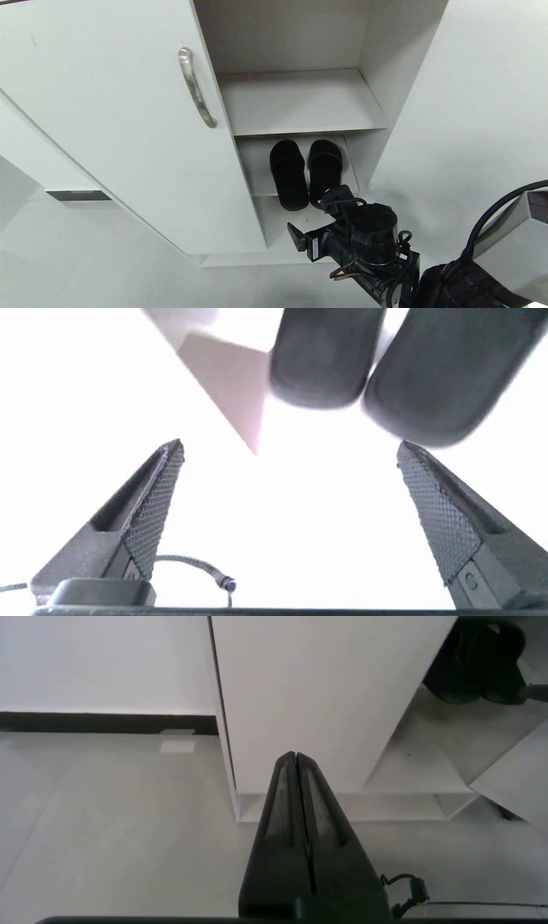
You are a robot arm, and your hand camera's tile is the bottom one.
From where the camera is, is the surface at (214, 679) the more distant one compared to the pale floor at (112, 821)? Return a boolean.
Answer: false
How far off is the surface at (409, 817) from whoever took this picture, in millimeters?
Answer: 537 mm
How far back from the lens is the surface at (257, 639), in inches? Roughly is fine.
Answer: 8 in
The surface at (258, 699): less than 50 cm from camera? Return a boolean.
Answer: true
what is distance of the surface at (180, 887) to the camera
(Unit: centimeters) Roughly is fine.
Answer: 45 cm
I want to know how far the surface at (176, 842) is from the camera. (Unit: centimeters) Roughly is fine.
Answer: 48 cm
